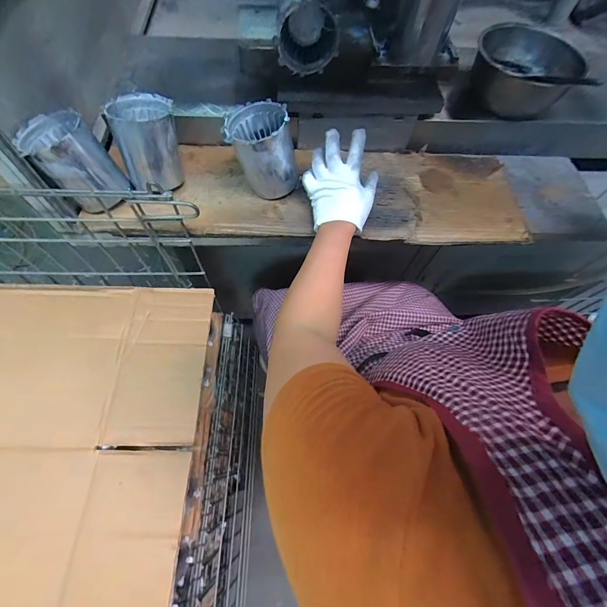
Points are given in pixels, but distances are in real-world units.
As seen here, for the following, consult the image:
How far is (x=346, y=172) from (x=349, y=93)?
0.150m

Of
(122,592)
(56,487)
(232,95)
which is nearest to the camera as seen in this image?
(122,592)

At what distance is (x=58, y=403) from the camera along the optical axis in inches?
20.97

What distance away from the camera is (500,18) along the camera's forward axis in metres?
0.951

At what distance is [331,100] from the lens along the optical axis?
0.522 metres

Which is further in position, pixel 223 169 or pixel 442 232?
pixel 223 169

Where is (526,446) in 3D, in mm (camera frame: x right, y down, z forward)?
(103, 66, 147)

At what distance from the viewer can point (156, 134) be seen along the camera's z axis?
1.532 feet

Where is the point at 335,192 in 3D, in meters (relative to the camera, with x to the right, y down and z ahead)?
(0.049, -0.172, 0.490)

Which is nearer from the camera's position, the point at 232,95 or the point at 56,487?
the point at 56,487

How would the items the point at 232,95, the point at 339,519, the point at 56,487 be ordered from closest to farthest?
the point at 339,519 → the point at 56,487 → the point at 232,95

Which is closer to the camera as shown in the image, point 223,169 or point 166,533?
point 166,533

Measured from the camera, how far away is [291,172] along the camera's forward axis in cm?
51.9

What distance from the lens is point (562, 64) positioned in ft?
1.712

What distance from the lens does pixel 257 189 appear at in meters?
0.533

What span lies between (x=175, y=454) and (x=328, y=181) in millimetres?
488

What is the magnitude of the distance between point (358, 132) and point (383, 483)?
1.589 feet

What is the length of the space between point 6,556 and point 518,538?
672 millimetres

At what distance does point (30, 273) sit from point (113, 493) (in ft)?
1.378

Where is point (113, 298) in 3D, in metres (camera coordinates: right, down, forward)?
(-0.363, -0.010, 0.606)

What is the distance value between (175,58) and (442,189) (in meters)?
0.539

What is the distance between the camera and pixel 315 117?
1.766ft

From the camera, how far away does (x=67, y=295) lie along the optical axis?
0.600 metres
